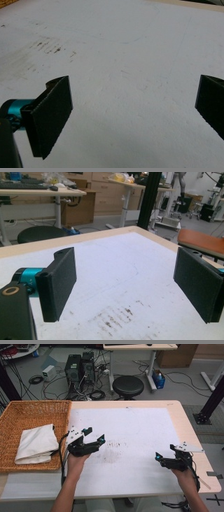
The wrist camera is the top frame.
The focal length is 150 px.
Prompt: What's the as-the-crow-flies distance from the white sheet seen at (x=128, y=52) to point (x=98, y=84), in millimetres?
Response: As the crow flies, the white sheet seen at (x=128, y=52) to point (x=98, y=84) is 80 millimetres.

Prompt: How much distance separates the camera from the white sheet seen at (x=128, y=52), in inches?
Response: From the lens, the white sheet seen at (x=128, y=52) is about 9.9 inches away.

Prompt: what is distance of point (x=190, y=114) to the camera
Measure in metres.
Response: The camera is separated from point (x=190, y=114) by 0.169 metres.

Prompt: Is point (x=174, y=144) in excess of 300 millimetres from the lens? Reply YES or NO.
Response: NO

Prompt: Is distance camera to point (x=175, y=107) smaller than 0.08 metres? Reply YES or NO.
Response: NO

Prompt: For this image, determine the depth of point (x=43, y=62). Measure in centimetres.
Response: The z-distance from the camera to point (x=43, y=62) is 25.1 centimetres.

